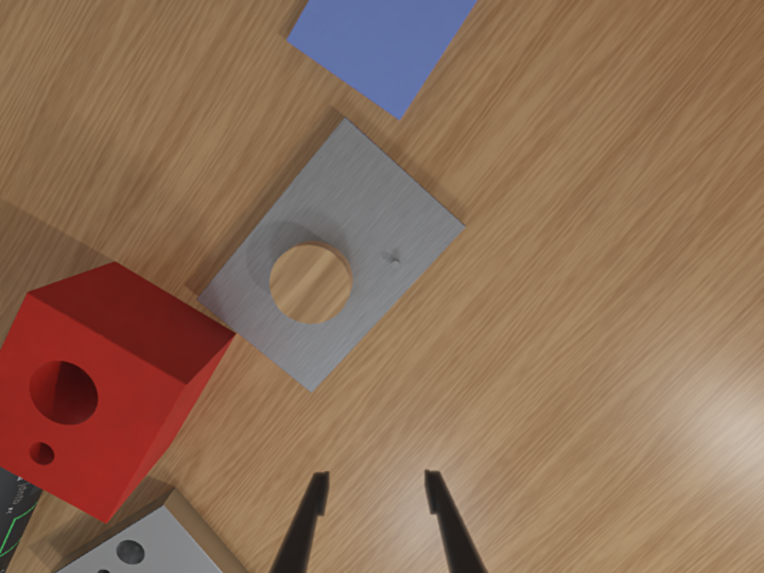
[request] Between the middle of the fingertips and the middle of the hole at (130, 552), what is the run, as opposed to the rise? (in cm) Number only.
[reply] 24.7
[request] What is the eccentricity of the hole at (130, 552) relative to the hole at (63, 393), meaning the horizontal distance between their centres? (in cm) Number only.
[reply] 14.3
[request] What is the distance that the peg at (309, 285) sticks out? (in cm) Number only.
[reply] 1.6
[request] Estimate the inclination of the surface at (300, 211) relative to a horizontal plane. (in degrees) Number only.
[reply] 0
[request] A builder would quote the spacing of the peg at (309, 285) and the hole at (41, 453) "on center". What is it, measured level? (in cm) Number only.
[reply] 15.2
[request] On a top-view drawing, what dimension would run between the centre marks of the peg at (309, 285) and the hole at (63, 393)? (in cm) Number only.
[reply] 12.2
